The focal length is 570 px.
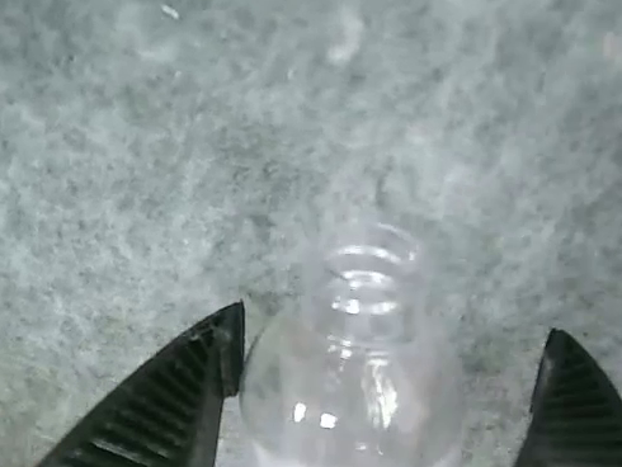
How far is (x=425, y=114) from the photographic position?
10.4cm

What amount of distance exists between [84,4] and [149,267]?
0.182 ft

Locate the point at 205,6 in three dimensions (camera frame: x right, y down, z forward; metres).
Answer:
(-0.018, -0.039, 0.099)

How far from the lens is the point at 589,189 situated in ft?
0.356

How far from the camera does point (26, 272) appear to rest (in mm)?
136

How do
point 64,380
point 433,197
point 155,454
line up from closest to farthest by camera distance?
point 155,454
point 433,197
point 64,380

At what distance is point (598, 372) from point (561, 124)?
4.6cm

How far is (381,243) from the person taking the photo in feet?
0.386

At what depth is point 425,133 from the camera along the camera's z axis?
106mm

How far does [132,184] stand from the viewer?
119mm

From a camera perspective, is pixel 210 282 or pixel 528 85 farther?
pixel 210 282

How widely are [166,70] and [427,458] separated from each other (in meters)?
0.110

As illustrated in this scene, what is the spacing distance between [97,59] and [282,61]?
1.37 inches

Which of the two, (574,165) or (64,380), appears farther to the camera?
(64,380)

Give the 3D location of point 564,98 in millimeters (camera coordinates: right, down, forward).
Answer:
(44, -24, 100)

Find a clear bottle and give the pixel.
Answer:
(357,368)

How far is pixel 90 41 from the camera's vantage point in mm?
105

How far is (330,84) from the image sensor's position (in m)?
0.103
